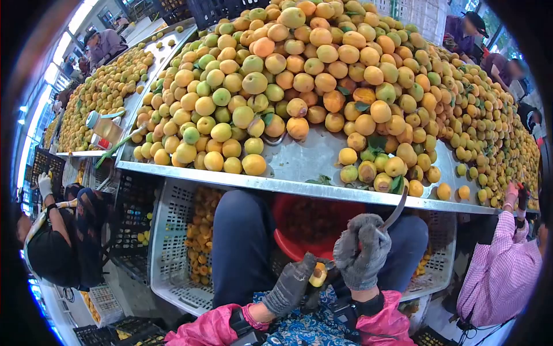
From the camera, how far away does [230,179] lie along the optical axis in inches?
14.37

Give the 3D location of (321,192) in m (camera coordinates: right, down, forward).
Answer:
(0.075, 0.016, 0.345)

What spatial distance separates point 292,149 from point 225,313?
38.8cm

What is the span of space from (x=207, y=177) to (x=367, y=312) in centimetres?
42.3

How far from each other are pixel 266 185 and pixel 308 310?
0.947 feet

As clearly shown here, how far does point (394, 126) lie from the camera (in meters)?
0.323

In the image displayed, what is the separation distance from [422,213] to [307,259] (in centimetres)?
78.1

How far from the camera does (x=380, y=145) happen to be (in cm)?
38.7

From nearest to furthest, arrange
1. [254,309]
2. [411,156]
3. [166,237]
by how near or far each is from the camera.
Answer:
[254,309], [411,156], [166,237]

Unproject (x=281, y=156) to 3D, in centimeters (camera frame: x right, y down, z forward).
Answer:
(-0.5, -6.7, 42.5)

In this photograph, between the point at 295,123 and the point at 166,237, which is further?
the point at 166,237

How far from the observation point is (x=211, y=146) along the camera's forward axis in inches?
15.44

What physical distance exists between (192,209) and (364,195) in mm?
776

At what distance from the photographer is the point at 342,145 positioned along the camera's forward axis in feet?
1.404

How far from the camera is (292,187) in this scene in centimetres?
35.1

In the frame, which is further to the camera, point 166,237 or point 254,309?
point 166,237

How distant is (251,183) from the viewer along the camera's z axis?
35.6 cm

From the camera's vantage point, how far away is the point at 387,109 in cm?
30.5

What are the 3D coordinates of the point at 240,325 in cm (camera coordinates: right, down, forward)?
(-7.9, 26.0, 24.2)

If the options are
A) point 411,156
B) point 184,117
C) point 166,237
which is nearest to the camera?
point 411,156

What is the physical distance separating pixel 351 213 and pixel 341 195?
1.478 ft

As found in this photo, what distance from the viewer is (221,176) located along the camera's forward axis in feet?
1.208

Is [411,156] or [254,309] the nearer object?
[254,309]
